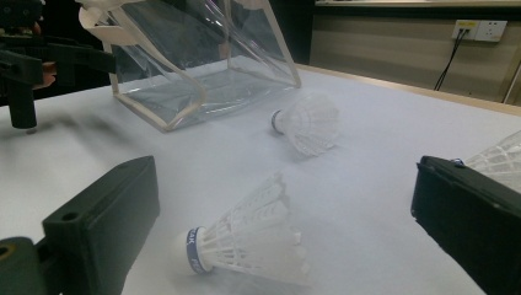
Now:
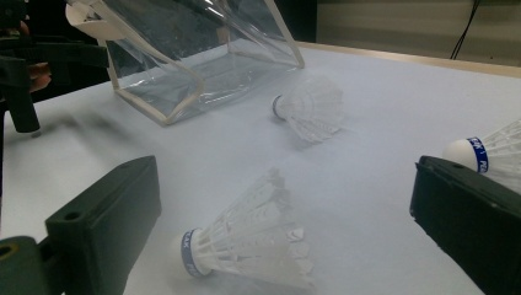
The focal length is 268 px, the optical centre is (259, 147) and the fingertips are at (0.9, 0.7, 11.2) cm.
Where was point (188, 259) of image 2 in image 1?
[193, 255]
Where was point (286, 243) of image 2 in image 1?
[291, 239]
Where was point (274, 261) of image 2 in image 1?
[278, 256]
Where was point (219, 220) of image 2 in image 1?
[223, 220]
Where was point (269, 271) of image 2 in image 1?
[272, 266]
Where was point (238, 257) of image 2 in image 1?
[241, 254]
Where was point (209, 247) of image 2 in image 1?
[214, 243]
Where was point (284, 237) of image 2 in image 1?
[289, 233]
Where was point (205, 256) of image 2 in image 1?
[210, 252]
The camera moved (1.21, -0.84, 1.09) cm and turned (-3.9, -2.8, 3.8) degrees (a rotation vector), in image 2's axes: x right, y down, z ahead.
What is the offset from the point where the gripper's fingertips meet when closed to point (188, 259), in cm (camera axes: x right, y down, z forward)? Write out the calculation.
Match in image 1: (193, 255)
Lens distortion: small
With the camera's turn undone = (193, 255) rotated by (3.9, 2.8, -3.8) degrees = (215, 237)
Disparity in x = 215 - 188 = 27 px
Pixels from centre = 215 - 259 = -44 px
Depth = (focal length * move right - pixels from centre * move ahead) / disparity = (268 * 1.21 - (-44) * 1.09) / 27 = (324.28 - (-47.96)) / 27 = 372.24 / 27 = 13.8 cm
Right of the camera = (x - centre x) * depth / focal length = (188 - 259) * 13.8 / 268 = -3.7 cm
Down from the camera = (y - centre y) * depth / focal length = (259 - 147) * 13.8 / 268 = 5.8 cm
From the fingertips = (right, down, depth) - fingertips = (-3.7, 5.8, 13.8) - (0.9, 0.7, 11.2) = (-4.6, 5.1, 2.6) cm
If I closed now, would that point be between the fingertips? no
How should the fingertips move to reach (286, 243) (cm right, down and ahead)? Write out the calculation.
Match in image 1: (291, 239)
Lens distortion: small
With the camera's turn undone = (291, 239) rotated by (3.9, 2.8, -3.8) degrees = (309, 217)
Disparity in y = 217 - 243 = -26 px
Pixels from centre = 217 - 147 = 70 px
Depth = (focal length * move down - pixels from centre * move ahead) / disparity = (268 * (-0.84) - 70 * 1.09) / (-26) = (-225.12 - 76.3) / (-26) = -301.42 / (-26) = 11.6 cm
Right of the camera = (x - centre x) * depth / focal length = (286 - 259) * 11.6 / 268 = 1.2 cm
Down from the camera = (y - centre y) * depth / focal length = (243 - 147) * 11.6 / 268 = 4.2 cm
From the fingertips = (right, down, depth) - fingertips = (1.2, 4.2, 11.6) - (0.9, 0.7, 11.2) = (0.3, 3.5, 0.4) cm
If I closed now, would that point be between the fingertips? no
